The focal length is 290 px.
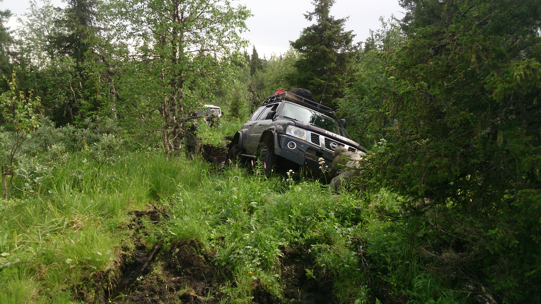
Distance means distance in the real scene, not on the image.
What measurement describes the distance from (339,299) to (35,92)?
22.4 meters

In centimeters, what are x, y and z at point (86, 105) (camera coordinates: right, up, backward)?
(-838, 211, -1327)

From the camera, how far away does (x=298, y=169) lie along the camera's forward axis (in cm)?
583

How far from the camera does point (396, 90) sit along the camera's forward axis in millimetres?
2590

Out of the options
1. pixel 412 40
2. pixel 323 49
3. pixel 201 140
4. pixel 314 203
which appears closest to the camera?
pixel 412 40

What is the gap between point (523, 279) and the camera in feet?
6.40

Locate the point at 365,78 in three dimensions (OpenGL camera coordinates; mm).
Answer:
(3430, 2668, -10531)

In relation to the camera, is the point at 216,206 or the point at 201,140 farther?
the point at 201,140

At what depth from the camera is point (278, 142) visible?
5.40 metres

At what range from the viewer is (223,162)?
26.8ft

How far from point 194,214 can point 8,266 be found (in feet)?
5.92

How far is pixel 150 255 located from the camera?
10.6 ft

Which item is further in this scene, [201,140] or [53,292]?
[201,140]

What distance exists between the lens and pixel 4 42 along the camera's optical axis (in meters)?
27.3

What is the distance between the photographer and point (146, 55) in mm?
6371

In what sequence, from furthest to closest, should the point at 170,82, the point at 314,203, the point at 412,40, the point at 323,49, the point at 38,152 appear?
the point at 323,49
the point at 170,82
the point at 38,152
the point at 314,203
the point at 412,40

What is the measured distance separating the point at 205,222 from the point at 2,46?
122ft

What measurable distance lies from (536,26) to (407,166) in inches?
55.4

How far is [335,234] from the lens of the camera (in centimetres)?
325

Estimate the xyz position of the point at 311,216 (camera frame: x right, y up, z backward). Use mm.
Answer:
(516, -818, -3678)

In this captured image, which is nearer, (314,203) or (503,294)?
(503,294)

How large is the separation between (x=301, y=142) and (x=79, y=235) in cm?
360

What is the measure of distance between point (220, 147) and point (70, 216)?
8374 mm
